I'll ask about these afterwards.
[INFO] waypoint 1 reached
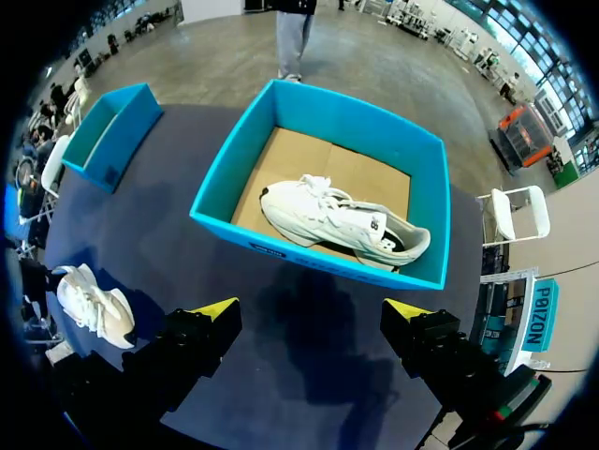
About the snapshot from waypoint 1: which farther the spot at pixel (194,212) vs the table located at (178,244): the table located at (178,244)
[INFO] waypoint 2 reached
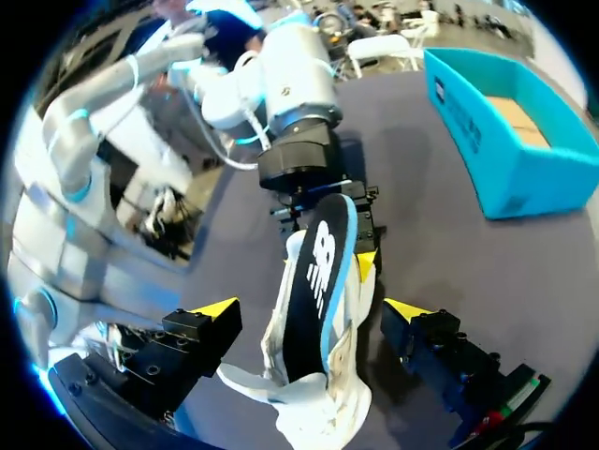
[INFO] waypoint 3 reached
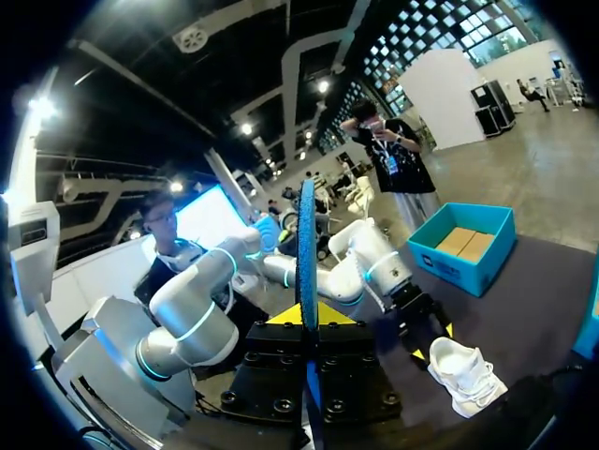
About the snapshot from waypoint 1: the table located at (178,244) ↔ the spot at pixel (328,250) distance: 0.306 meters
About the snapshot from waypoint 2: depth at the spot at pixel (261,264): 0.338 meters
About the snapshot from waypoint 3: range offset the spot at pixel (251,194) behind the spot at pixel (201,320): 6.589 meters
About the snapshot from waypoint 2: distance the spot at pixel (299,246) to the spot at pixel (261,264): 0.182 meters
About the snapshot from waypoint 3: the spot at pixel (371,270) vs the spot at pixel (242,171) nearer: the spot at pixel (371,270)
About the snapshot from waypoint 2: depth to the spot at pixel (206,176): 2.524 meters
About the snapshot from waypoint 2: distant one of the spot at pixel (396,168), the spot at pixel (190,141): the spot at pixel (190,141)
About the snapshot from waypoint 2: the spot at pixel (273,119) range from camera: 0.203 meters
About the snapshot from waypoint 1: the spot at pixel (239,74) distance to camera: 1.496 meters
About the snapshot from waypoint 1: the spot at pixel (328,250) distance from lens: 0.369 meters
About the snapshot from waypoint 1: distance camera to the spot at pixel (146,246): 0.321 meters
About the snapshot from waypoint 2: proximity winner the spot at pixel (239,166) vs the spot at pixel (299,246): the spot at pixel (299,246)
